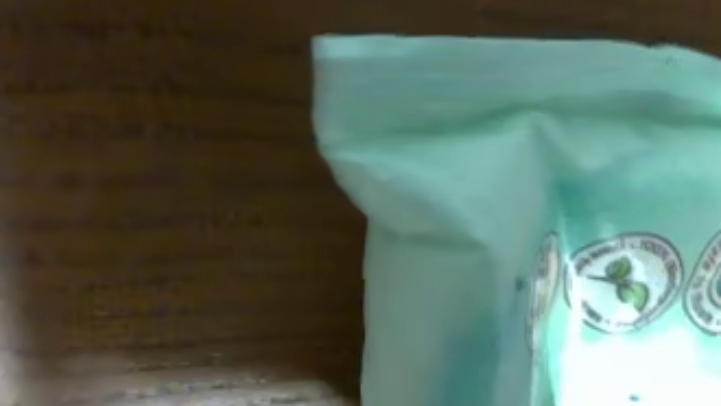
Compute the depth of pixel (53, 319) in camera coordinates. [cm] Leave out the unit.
9.3

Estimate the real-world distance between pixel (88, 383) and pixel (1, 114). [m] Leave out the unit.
0.034

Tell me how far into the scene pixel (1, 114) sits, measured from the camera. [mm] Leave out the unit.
86

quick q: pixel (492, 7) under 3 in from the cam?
No.

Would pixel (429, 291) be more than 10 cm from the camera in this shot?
No.

